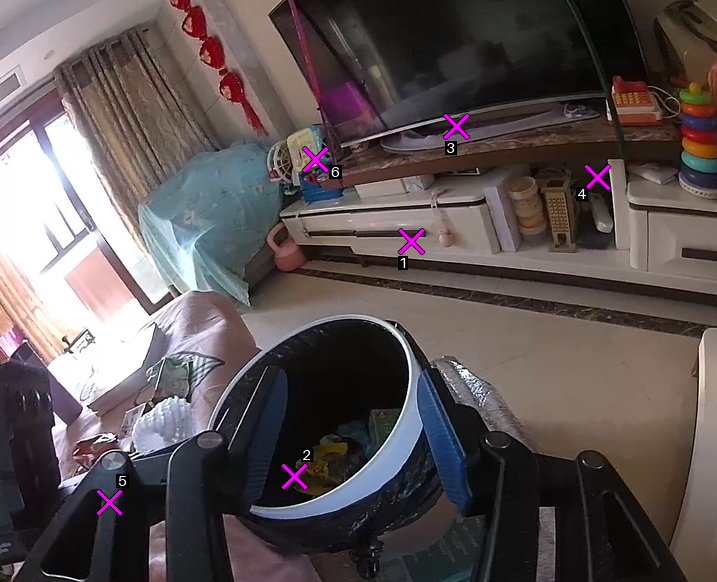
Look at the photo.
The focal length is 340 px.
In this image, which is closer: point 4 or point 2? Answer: Point 2.
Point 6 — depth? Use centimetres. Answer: About 145.6 centimeters.
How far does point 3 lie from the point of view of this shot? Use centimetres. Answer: About 101.9 centimeters.
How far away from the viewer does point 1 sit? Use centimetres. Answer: About 119.3 centimeters.
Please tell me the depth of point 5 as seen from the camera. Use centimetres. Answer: About 5.0 centimeters.
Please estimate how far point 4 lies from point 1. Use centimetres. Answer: About 70.0 centimeters.
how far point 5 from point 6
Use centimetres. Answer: About 155.2 centimeters.
